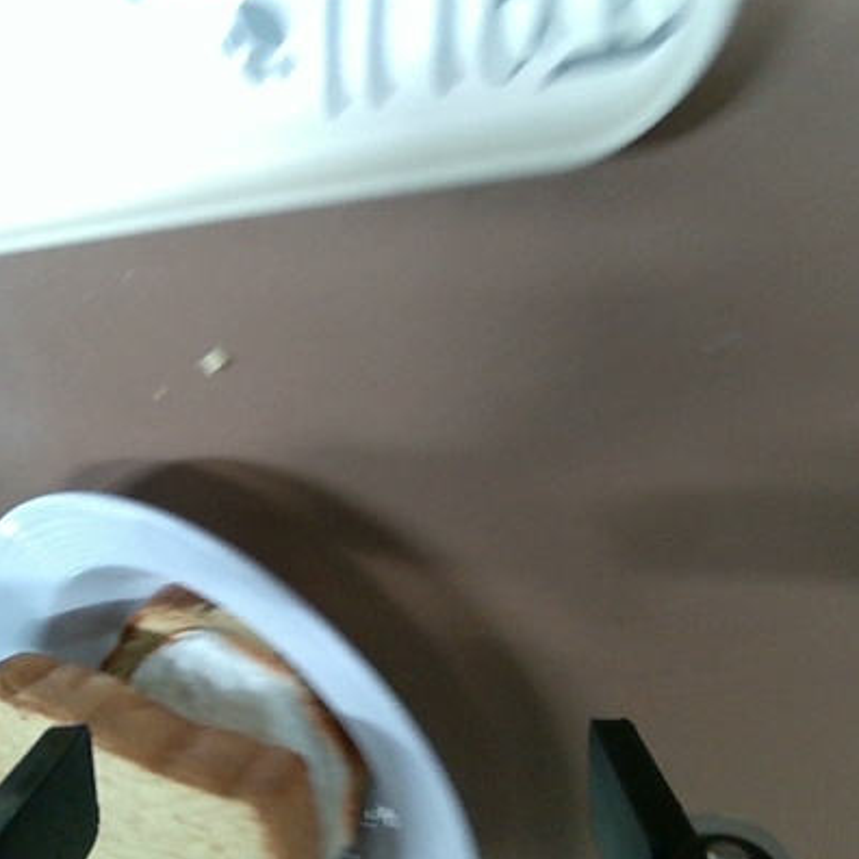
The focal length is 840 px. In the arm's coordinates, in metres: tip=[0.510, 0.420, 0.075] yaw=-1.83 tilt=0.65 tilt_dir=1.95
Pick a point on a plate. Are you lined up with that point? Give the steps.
Plate: at (70, 565)
Going straight down, the gripper lands at: (507, 535)
Error right in the image ≈ -0.143 m
Error up in the image ≈ -0.042 m
Image right, in the arm's axes = (cos(yaw), sin(yaw)) = (cos(-1.83), sin(-1.83)) = (-0.256, -0.967)
Image up, in the arm's axes = (-sin(yaw), cos(yaw)) = (0.967, -0.256)
Move = error right × image right + error up × image up = -0.143 × (-0.256, -0.967) + (-0.042) × (0.967, -0.256) = (-0.004, 0.149) m
New position = tip + move = (0.510, 0.420) + (-0.004, 0.149) = (0.506, 0.569) m
Distance to move = √((-0.004)² + 0.149²) = 0.149 m
Lined up (within 0.02 m)? 0.149 ≥ 0.02, so no
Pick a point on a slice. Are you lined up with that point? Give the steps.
Slice: at (204, 853)
Going straight down, the gripper lands at: (507, 535)
Error right in the image ≈ -0.054 m
Error up in the image ≈ -0.082 m
Image right, in the arm's axes = (cos(yaw), sin(yaw)) = (cos(-1.83), sin(-1.83)) = (-0.256, -0.967)
Image up, in the arm's axes = (-sin(yaw), cos(yaw)) = (0.967, -0.256)
Move = error right × image right + error up × image up = -0.054 × (-0.256, -0.967) + (-0.082) × (0.967, -0.256) = (-0.065, 0.073) m
New position = tip + move = (0.510, 0.420) + (-0.065, 0.073) = (0.445, 0.493) m
Distance to move = √((-0.065)² + 0.073²) = 0.098 m
Lined up (within 0.02 m)? 0.098 ≥ 0.02, so no
